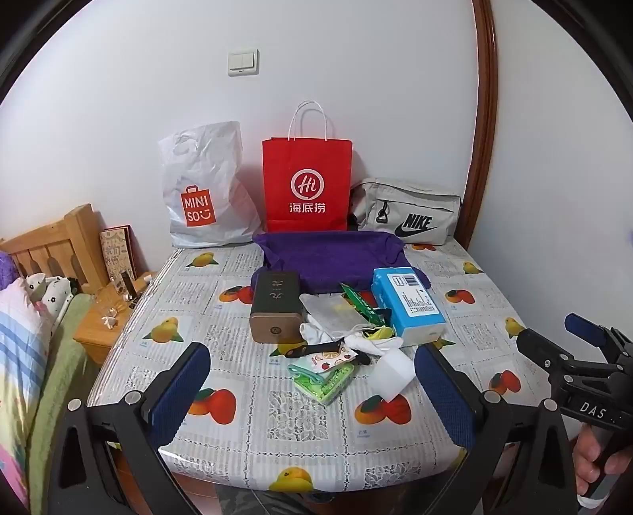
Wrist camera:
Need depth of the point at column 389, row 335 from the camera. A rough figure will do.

37 centimetres

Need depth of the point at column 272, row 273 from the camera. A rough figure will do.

44 centimetres

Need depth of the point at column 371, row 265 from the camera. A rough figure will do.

59 centimetres

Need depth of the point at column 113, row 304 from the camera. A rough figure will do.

62 centimetres

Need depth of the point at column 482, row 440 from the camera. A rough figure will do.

4 centimetres

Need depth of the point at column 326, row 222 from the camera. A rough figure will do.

68 centimetres

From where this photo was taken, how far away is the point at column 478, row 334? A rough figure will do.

40 centimetres

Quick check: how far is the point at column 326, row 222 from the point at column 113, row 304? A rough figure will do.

78 centimetres

